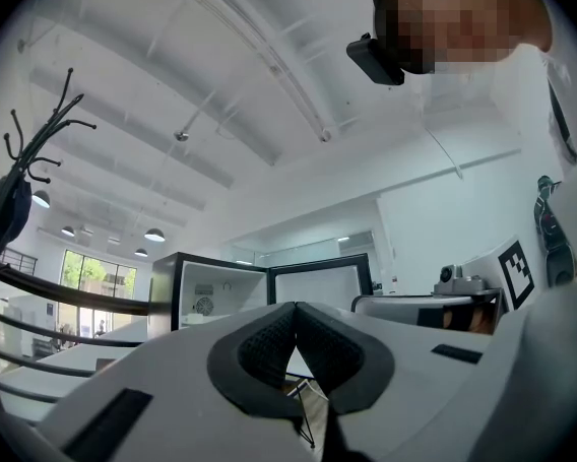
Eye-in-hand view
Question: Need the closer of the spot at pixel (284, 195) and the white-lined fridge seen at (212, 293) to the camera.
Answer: The white-lined fridge seen at (212, 293).

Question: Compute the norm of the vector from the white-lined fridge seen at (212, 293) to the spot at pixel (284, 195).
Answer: 2.71 m.

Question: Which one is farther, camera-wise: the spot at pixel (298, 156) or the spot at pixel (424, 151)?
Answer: The spot at pixel (298, 156).

